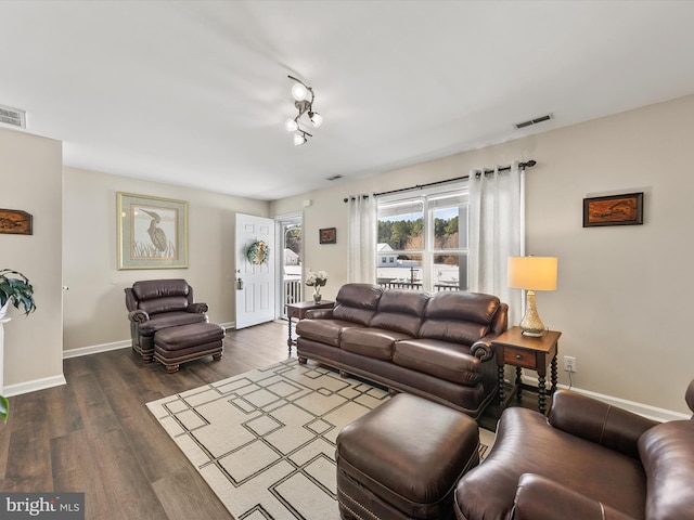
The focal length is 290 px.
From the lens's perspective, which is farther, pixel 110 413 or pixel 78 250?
pixel 78 250

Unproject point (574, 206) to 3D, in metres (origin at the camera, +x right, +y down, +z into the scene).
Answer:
(2.17, -0.51, 2.76)

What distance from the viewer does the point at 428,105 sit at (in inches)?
95.9

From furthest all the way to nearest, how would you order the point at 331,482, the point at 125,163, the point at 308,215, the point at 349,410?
the point at 308,215, the point at 125,163, the point at 349,410, the point at 331,482

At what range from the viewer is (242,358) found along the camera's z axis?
3.90 meters

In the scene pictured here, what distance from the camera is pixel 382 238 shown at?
14.5 ft

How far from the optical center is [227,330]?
534 centimetres

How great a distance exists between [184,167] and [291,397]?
132 inches

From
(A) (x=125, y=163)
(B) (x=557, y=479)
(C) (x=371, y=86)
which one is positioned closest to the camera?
(B) (x=557, y=479)

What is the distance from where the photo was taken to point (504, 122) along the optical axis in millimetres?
2740

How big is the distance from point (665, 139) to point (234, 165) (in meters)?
4.44

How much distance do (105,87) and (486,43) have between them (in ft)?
8.78

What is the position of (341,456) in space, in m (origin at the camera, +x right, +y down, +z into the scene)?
(-0.03, 0.99, 1.45)

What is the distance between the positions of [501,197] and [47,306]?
497 centimetres

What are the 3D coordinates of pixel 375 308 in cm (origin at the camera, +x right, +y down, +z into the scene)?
(37, 62, 373)

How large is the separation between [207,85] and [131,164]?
8.28 ft

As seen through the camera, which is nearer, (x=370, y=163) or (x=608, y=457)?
(x=608, y=457)

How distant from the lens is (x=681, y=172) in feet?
7.51

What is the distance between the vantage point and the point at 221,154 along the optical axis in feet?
11.6

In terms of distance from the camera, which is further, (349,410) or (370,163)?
(370,163)

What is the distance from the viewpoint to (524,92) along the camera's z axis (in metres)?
2.24

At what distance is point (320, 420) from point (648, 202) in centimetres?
331

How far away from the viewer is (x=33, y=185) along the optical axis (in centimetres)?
296
